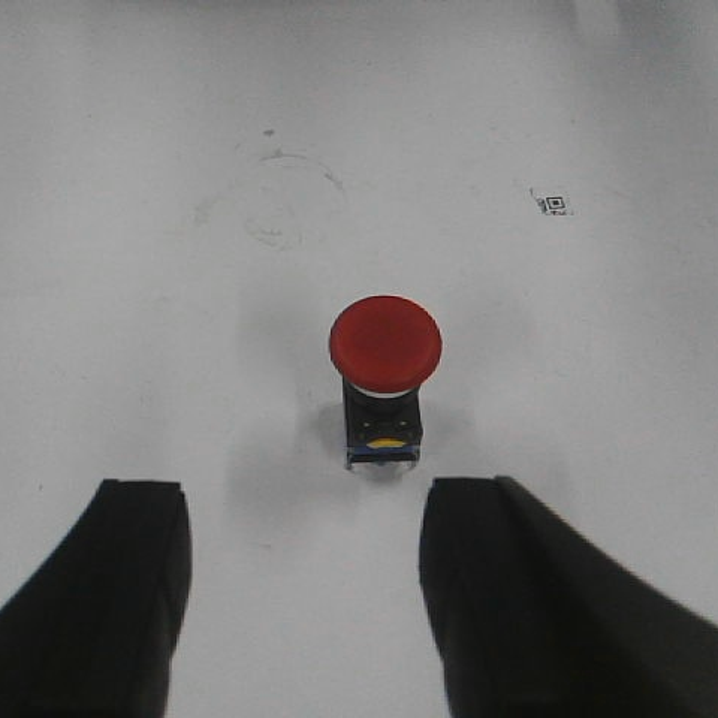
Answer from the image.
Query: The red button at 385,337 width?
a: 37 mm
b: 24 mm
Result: a
